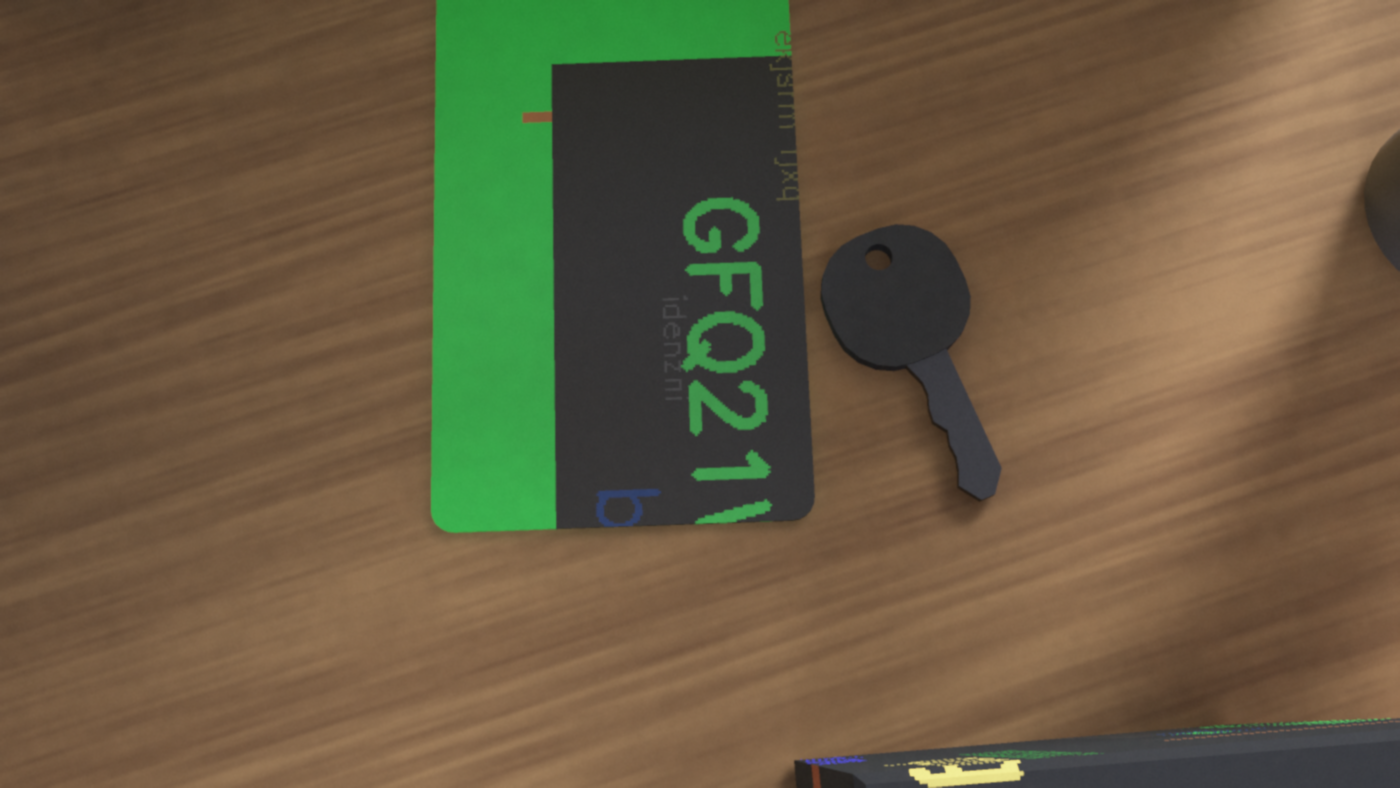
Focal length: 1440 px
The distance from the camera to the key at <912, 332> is 20.5 centimeters.
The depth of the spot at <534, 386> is 20.6 centimeters.
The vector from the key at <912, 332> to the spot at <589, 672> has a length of 6.6 centimeters.
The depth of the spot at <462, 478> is 20.3 centimeters.
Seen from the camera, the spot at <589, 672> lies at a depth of 19.7 centimeters.
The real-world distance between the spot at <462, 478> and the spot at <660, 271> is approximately 4.1 centimeters.
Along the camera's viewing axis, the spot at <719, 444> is 20.4 centimeters out.
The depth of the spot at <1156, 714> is 19.5 centimeters.
